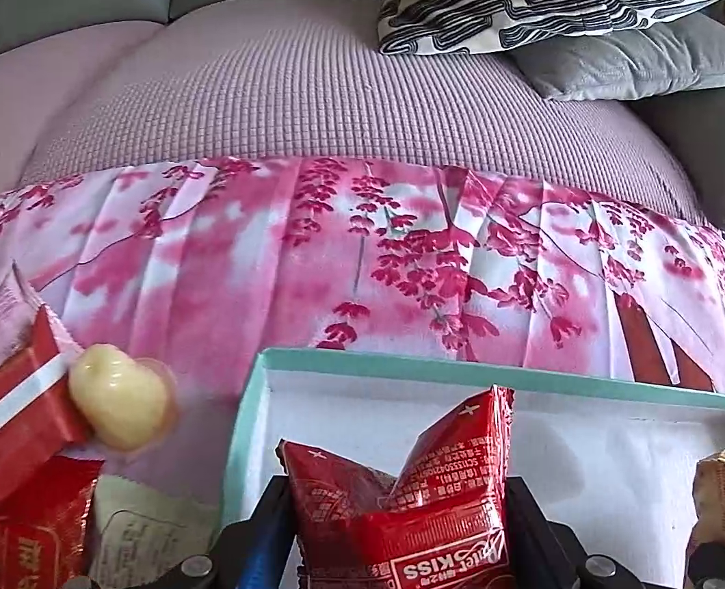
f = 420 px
The depth at the tray at 586,386 is 15.9 cm.
The depth of the spot at pixel 638,68 minus the depth of the spot at pixel 574,446 comes out to 19.3 cm.
Seen from the camera, the red pack at 410,511 lies at a depth of 8.1 cm.
